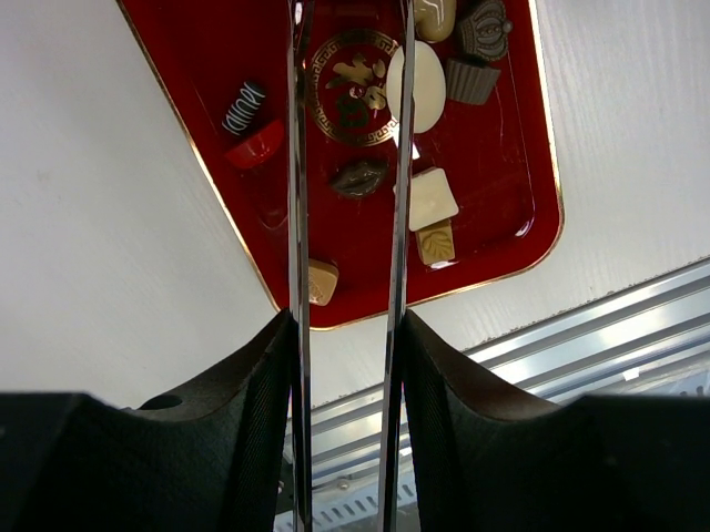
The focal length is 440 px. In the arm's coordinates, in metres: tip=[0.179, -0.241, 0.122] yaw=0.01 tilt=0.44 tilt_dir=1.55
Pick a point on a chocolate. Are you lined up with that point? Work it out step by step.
Chocolate: pixel (358, 180)
Spot straight below the gripper: (345, 219)
Gap right in the image ≈ 0.007 m
Gap up in the image ≈ 0.025 m
Image right, in the arm's axes = (cos(yaw), sin(yaw)) = (cos(0.01), sin(0.01)) = (1.000, 0.010)
Image up, in the arm's axes = (-sin(yaw), cos(yaw)) = (-0.010, 1.000)
Move = gap right * image right + gap up * image up = 0.007 * (1.000, 0.010) + 0.025 * (-0.010, 1.000) = (0.007, 0.025) m
New position = tip + move = (0.179, -0.241) + (0.007, 0.025) = (0.186, -0.216) m
Distance to move = sqrt(0.007^2 + 0.025^2) = 0.026 m
Lined up (within 0.02 m)? 0.026 >= 0.02, so no
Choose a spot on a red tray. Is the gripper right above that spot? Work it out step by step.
Red tray: pixel (203, 47)
Spot straight below the gripper: (345, 219)
Gap right in the image ≈ -0.067 m
Gap up in the image ≈ 0.088 m
Image right, in the arm's axes = (cos(yaw), sin(yaw)) = (cos(0.01), sin(0.01)) = (1.000, 0.010)
Image up, in the arm's axes = (-sin(yaw), cos(yaw)) = (-0.010, 1.000)
Move = gap right * image right + gap up * image up = -0.067 * (1.000, 0.010) + 0.088 * (-0.010, 1.000) = (-0.068, 0.087) m
New position = tip + move = (0.179, -0.241) + (-0.068, 0.087) = (0.111, -0.154) m
Distance to move = sqrt((-0.068)^2 + 0.087^2) = 0.110 m
Lined up (within 0.02 m)? 0.110 >= 0.02, so no
